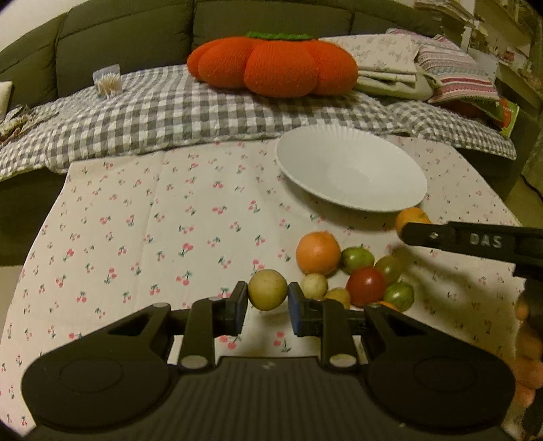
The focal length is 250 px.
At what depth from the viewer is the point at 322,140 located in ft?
1.222

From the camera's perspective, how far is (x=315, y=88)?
1.324ft

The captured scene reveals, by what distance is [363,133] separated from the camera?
0.377 meters

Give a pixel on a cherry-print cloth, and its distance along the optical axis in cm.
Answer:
(169, 220), 27.8 cm

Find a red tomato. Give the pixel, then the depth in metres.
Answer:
(366, 286), 0.198 metres

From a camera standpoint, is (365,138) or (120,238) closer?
(120,238)

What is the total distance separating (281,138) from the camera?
33.6 cm

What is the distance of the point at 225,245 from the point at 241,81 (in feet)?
0.982

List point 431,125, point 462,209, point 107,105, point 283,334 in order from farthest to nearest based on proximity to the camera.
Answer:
point 431,125 → point 107,105 → point 462,209 → point 283,334

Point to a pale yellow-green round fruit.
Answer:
(267, 289)

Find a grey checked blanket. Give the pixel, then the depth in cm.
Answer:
(152,112), 37.1 cm

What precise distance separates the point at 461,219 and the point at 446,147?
0.238m

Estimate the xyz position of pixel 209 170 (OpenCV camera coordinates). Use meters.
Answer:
(-0.084, -0.082, 0.346)

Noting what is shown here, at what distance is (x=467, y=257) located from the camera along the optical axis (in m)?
0.251

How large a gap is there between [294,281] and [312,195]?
0.421 ft

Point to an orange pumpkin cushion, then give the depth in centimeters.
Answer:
(275, 66), 35.4 centimeters

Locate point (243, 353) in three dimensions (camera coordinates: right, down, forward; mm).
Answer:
(-20, 99, 182)

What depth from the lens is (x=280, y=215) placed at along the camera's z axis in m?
0.285

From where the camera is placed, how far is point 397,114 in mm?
546

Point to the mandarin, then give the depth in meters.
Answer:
(409,217), 0.197 meters

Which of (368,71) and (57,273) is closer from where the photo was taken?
(57,273)

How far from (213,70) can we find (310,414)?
0.471 meters

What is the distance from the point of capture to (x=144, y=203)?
0.972 feet
